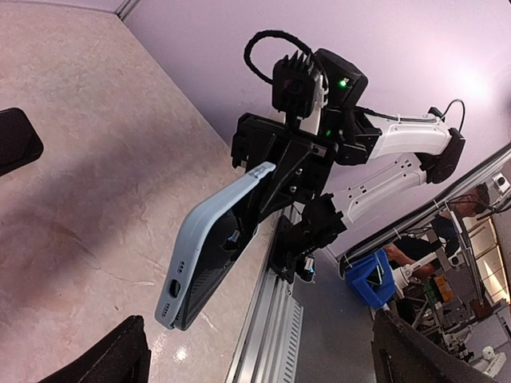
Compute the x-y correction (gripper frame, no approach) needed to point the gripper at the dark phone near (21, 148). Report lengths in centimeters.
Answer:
It's 25.6 centimeters to the left and 2.9 centimeters up in the gripper's frame.
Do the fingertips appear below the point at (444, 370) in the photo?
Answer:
No.
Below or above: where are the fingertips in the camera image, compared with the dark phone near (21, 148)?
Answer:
In the camera image, the fingertips are below the dark phone near (21, 148).
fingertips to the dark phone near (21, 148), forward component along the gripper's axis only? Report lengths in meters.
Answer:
0.167 meters from the fingertips.
